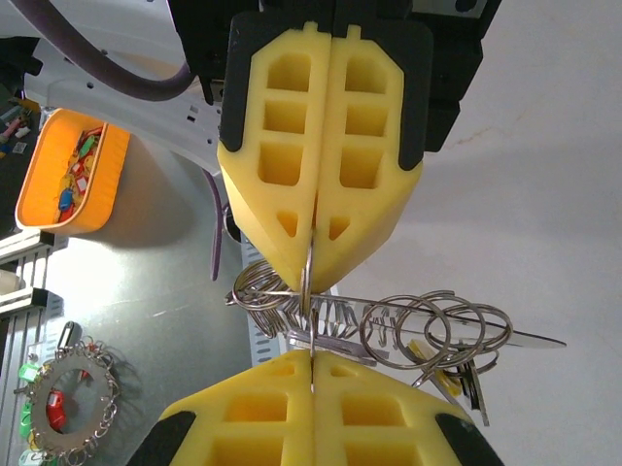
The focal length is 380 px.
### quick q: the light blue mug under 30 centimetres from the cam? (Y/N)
This image doesn't seem to have a light blue mug in it.

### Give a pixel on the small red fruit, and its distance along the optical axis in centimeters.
I can't spot any small red fruit.

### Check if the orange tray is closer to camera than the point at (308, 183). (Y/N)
N

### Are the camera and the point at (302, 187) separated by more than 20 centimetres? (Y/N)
N

